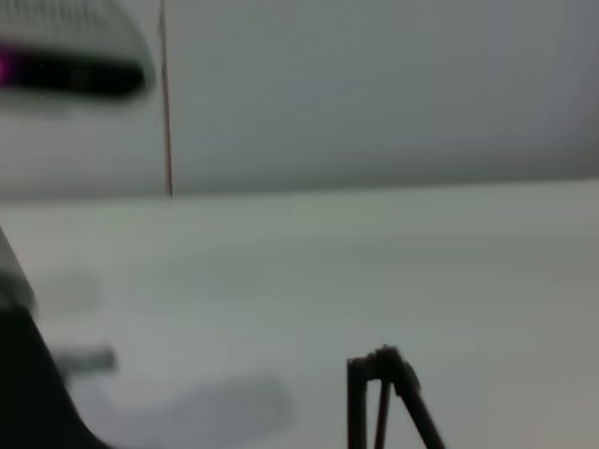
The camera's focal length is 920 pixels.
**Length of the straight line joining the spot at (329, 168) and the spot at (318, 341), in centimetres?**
Approx. 22.9 cm

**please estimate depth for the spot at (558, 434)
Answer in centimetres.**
Approx. 45.3 cm

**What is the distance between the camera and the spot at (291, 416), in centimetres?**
Approx. 45.7 cm

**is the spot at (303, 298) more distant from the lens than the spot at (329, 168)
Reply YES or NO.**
NO

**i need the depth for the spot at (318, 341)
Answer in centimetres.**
Approx. 52.2 cm

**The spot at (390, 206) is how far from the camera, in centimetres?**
Approx. 69.8 cm

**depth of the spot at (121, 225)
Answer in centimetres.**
Approx. 64.8 cm

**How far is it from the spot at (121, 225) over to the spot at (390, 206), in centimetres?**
Approx. 20.0 cm

